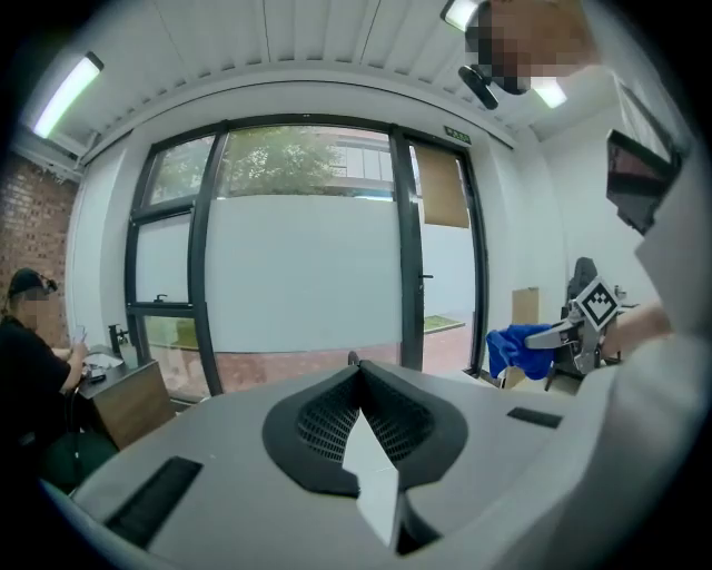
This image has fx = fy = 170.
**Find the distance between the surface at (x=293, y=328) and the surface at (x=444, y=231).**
I'd say 144.3 centimeters.

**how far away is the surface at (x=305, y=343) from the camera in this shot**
Its depth is about 110.4 centimeters.

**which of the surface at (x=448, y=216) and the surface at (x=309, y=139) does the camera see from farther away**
the surface at (x=448, y=216)

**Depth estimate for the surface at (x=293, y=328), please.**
It's about 108.3 centimeters away.

